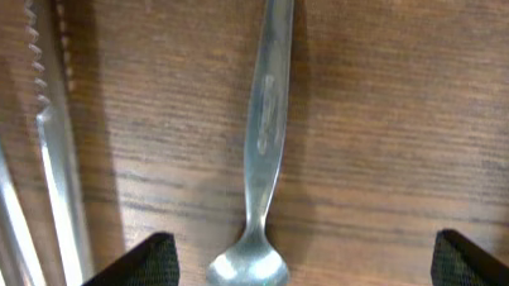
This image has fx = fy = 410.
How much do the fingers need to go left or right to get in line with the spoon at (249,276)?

Roughly 0.020 metres left for the spoon at (249,276).

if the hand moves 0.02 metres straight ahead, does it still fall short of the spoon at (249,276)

Yes

